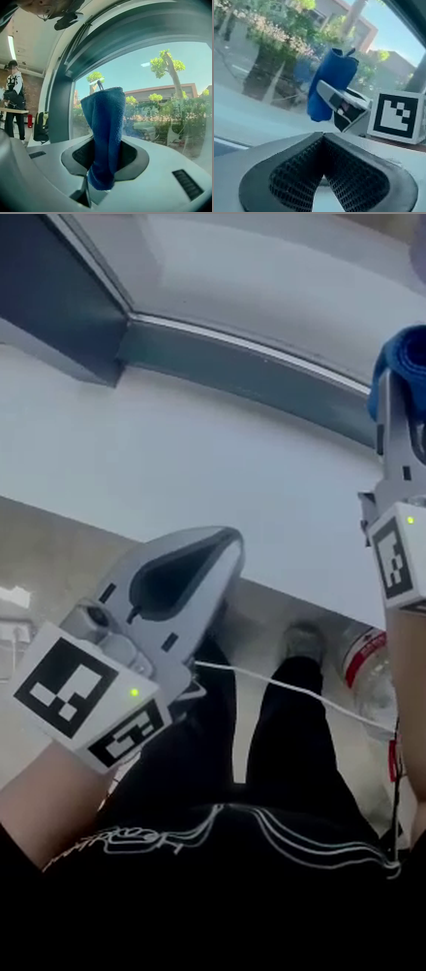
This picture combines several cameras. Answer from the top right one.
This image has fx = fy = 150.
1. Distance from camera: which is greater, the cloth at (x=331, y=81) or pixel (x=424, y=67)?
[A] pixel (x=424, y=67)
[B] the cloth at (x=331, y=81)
A
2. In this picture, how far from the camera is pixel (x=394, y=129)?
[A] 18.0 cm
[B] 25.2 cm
A
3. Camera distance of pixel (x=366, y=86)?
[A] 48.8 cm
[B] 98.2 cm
A
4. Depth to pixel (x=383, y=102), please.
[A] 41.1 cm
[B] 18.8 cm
B
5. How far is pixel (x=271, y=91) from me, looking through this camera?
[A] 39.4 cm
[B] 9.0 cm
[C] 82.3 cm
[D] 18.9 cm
A
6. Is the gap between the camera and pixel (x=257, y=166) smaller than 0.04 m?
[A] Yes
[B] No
B
